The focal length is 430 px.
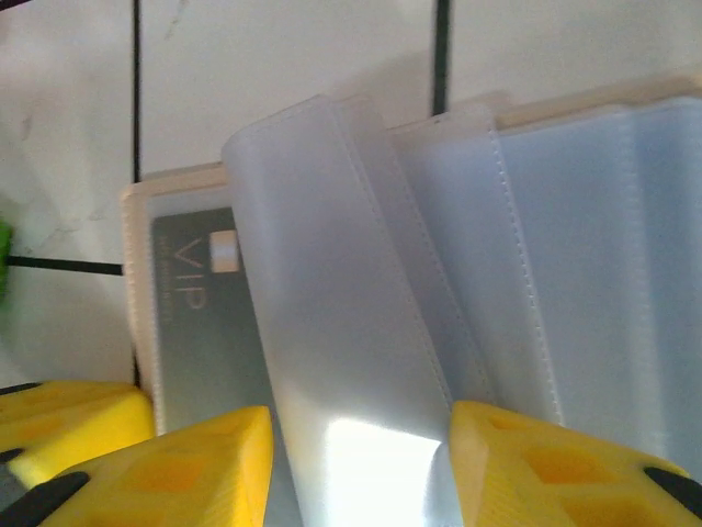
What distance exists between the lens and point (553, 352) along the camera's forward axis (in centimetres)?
8.3

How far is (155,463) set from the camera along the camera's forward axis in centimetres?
7.1

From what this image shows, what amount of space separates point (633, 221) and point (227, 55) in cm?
11.0

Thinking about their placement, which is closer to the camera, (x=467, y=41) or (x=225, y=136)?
(x=467, y=41)

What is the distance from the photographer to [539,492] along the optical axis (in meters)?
0.058

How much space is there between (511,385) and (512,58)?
2.67 inches

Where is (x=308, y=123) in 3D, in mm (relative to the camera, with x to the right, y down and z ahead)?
(-9, -33, 98)

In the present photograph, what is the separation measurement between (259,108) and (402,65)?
4.1 cm

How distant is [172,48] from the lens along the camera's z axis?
0.131 meters

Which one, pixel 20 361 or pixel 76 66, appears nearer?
pixel 76 66

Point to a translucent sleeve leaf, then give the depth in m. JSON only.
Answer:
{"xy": [329, 286], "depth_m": 0.097}

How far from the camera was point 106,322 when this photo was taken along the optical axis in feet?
0.495

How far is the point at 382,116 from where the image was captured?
0.102 metres

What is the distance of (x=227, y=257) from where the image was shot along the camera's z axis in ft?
0.384

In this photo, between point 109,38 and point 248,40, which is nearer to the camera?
point 248,40

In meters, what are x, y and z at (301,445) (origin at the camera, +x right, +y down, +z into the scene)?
(-0.012, 0.042, 0.103)

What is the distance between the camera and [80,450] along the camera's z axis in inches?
4.44

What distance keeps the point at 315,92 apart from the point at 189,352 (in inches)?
3.15
